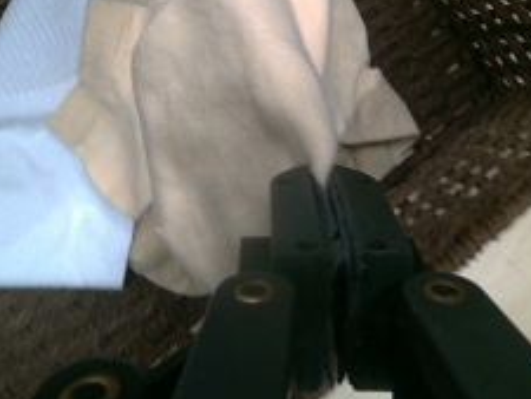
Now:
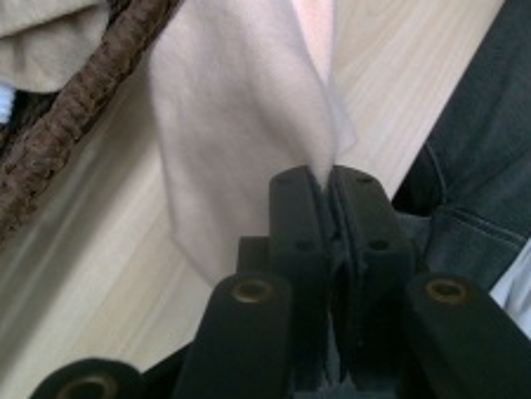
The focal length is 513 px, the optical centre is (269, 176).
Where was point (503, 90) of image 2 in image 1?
out of view
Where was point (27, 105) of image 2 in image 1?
hidden
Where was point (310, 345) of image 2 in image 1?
on the gripper
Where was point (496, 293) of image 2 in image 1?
out of view
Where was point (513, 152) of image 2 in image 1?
out of view
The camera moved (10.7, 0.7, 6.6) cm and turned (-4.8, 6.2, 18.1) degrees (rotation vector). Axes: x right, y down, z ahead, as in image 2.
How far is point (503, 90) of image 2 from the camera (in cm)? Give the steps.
Match in image 1: out of view, so can't triangulate
Depth by eye ~ 41.0 cm
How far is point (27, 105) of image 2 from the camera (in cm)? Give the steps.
Match in image 1: hidden, so can't triangulate
Depth by eye ~ 22.3 cm
